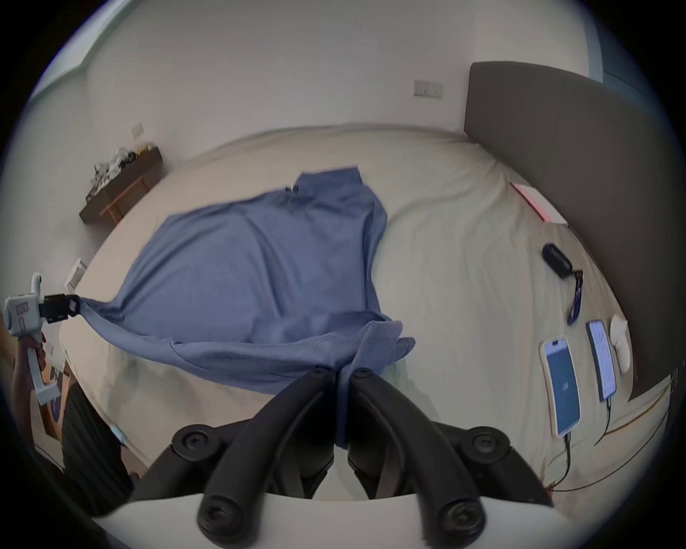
- Which object lies further away from the lens, the spot at pixel (352,177) or the spot at pixel (461,423)? Answer in JSON.
- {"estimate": "spot at pixel (352,177)"}
- Which object lies further away from the lens, the spot at pixel (237,289) or the spot at pixel (480,411)? Answer in JSON.
- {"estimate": "spot at pixel (237,289)"}
- Which object lies further away from the lens, the spot at pixel (459,286) or the spot at pixel (391,258)? Answer in JSON.
- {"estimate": "spot at pixel (391,258)"}
- The spot at pixel (426,152) — depth? Report lengths in inches. No need to be exact. Answer in JSON.
- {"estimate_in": 25}
- What's the straight distance from the spot at pixel (391,258) over to the spot at pixel (352,177)? Report lengths in inches. No need to be exact. Answer in JSON.
- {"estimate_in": 11}
